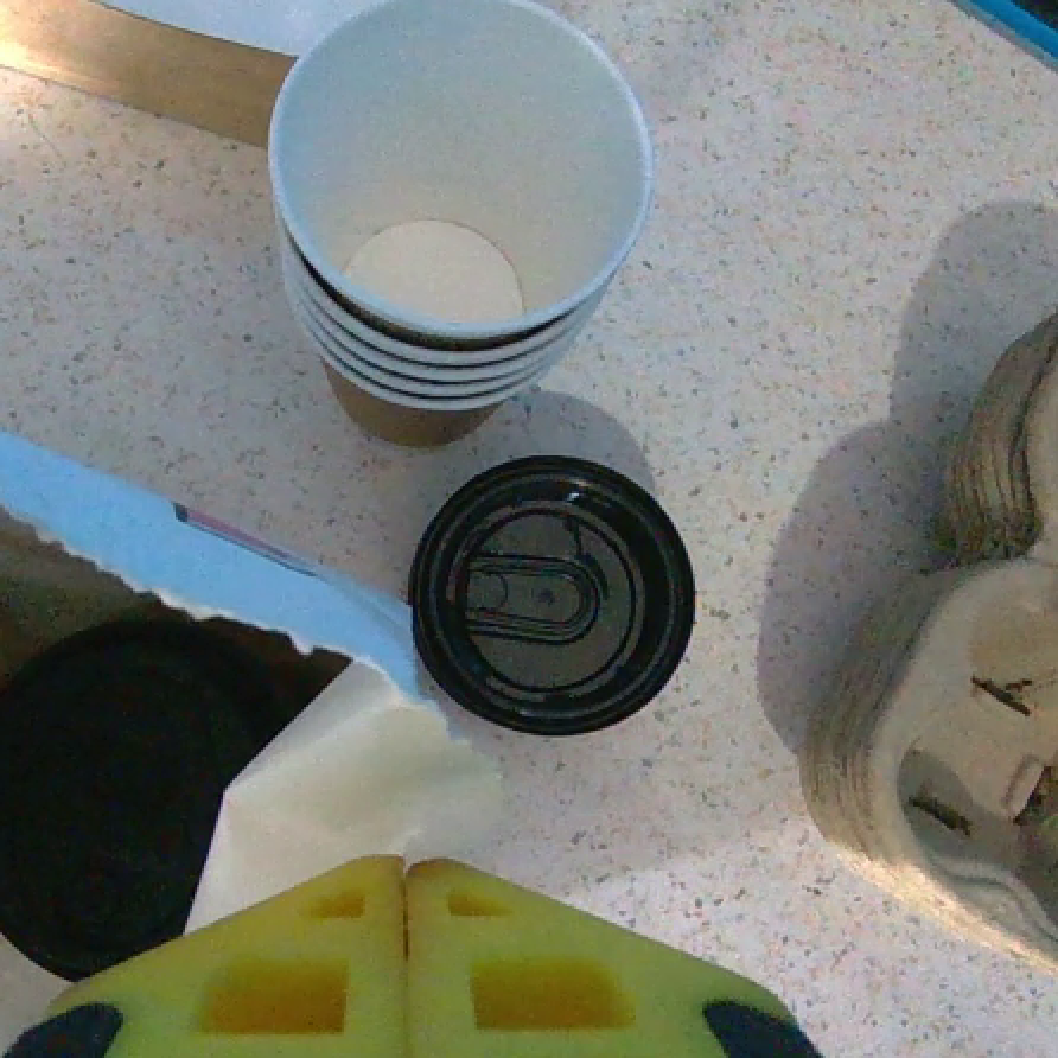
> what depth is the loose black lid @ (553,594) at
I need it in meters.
0.312 meters.
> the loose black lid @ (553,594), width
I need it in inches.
3.6 inches.
